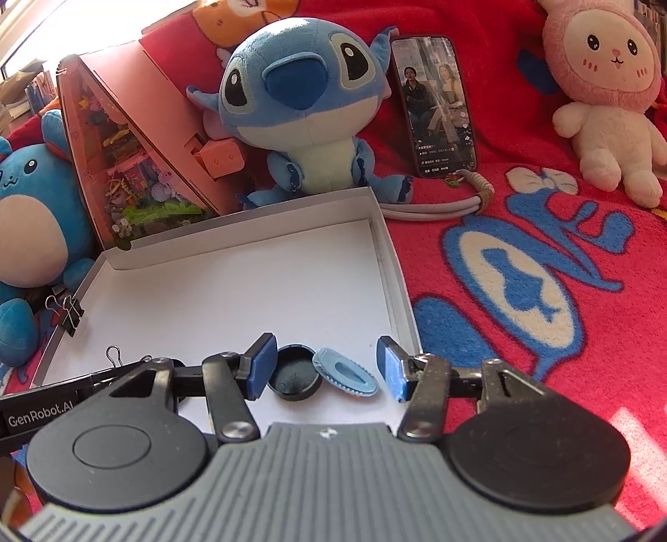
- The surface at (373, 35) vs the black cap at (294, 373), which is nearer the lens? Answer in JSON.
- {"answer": "black cap at (294, 373)"}
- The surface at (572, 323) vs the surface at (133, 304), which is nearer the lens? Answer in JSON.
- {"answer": "surface at (572, 323)"}
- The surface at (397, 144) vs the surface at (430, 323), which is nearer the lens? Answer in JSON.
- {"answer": "surface at (430, 323)"}
